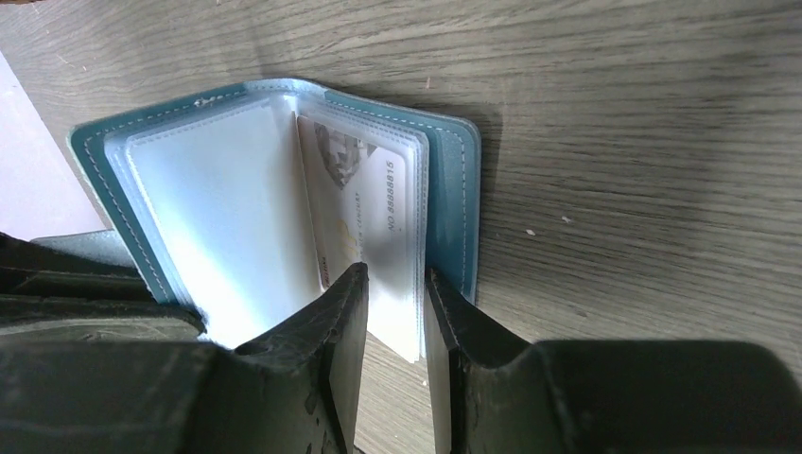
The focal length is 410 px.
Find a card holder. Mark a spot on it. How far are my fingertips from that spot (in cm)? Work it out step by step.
Where the fingertips would meet: at (394, 275), depth ≈ 14.9 cm
Card holder: at (216, 198), depth ≈ 14.1 cm
Ahead = object depth - fingertip depth = 14.1 - 14.9 = -0.8 cm
Right of the fingertips ≈ -6.2 cm
Down from the fingertips ≈ -2.7 cm
Total distance = √(ahead² + right² + down²) = √((-0.8)² + (-6.2)² + (-2.7)²) = 6.8 cm
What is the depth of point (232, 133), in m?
0.14
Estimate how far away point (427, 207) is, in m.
0.13
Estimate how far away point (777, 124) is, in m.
0.07
